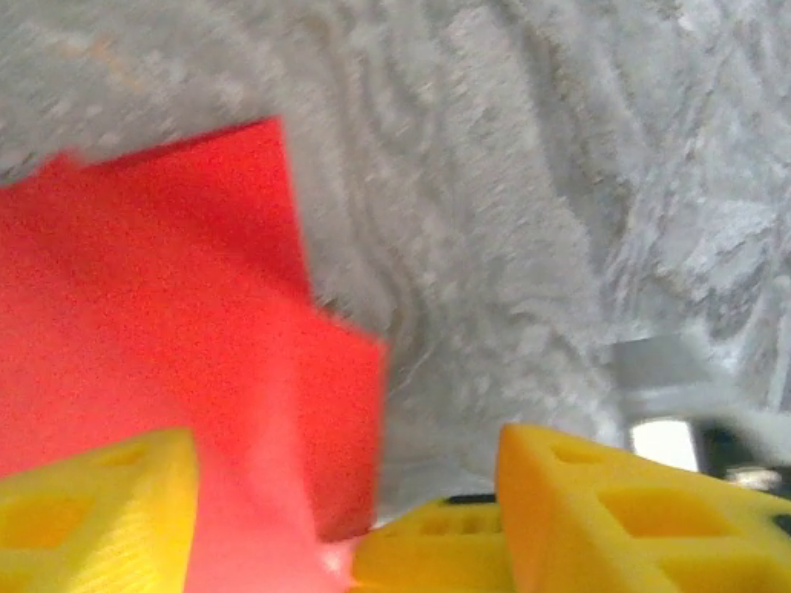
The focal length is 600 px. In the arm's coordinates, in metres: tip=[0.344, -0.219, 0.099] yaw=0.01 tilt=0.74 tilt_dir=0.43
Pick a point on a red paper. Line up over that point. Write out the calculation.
Red paper: at (146, 310)
Going straight down, the gripper lands at: (143, 329)
Offset right in the image ≈ 0.001 m
Offset up in the image ≈ 0.005 m
Image right, in the arm's axes = (cos(yaw), sin(yaw)) = (cos(0.01), sin(0.01)) = (1.000, 0.010)
Image up, in the arm's axes = (-sin(yaw), cos(yaw)) = (-0.010, 1.000)
Move = offset right × image right + offset up × image up = 0.001 × (1.000, 0.010) + 0.005 × (-0.010, 1.000) = (0.001, 0.005) m
New position = tip + move = (0.344, -0.219) + (0.001, 0.005) = (0.345, -0.214) m
Distance to move = √(0.001² + 0.005²) = 0.005 m
Lined up before the move (within 0.02 m)? 0.005 < 0.02, so yes
